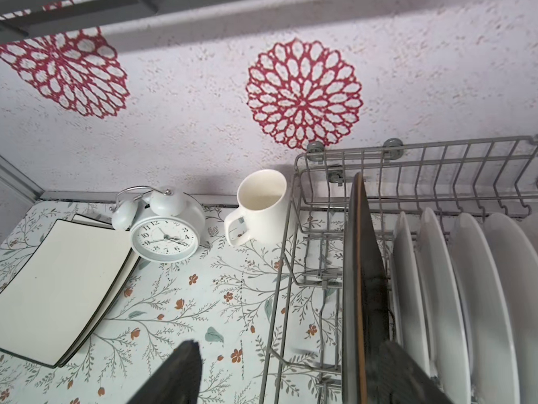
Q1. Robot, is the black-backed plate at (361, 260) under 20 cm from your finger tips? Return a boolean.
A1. true

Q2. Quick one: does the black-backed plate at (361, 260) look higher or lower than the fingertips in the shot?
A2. The black-backed plate at (361, 260) is higher in the shot.

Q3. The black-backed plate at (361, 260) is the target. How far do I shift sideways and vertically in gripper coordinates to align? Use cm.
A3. Move the gripper 5.1 cm right and 3.3 cm down.

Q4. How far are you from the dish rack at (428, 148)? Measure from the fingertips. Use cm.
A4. 40.6 cm in a straight line.

